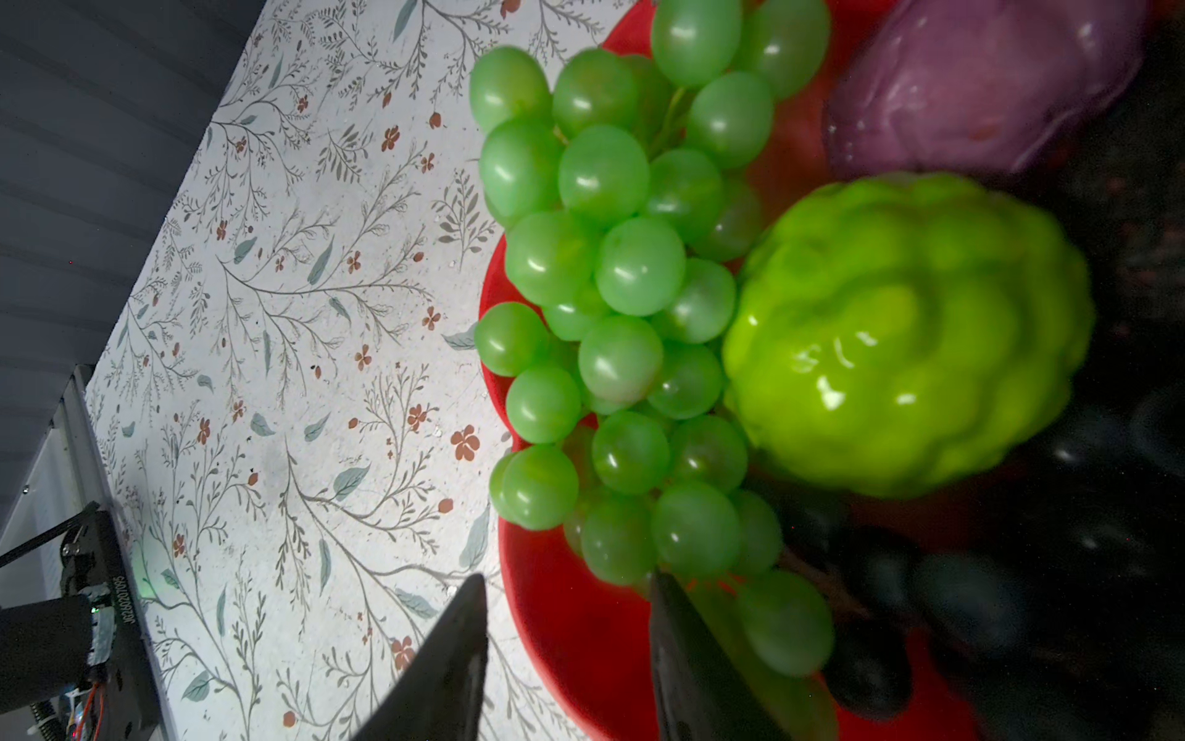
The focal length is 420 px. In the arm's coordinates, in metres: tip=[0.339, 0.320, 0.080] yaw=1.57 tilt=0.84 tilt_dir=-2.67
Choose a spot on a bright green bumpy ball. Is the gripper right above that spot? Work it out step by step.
Bright green bumpy ball: at (907, 341)
Going straight down, the gripper lands at: (649, 552)
Offset right in the image ≈ 0.069 m
Offset up in the image ≈ 0.045 m
Image right, in the arm's axes = (cos(yaw), sin(yaw)) = (cos(1.57), sin(1.57)) = (0.001, 1.000)
Image up, in the arm's axes = (-sin(yaw), cos(yaw)) = (-1.000, 0.001)
Move = offset right · image right + offset up · image up = 0.069 · (0.001, 1.000) + 0.045 · (-1.000, 0.001) = (-0.045, 0.069) m
Goal = tip + move = (0.339, 0.320) + (-0.045, 0.069) = (0.294, 0.389) m
Distance to move = √((-0.045)² + 0.069²) = 0.082 m
Lined up (within 0.02 m)? 0.082 ≥ 0.02, so no
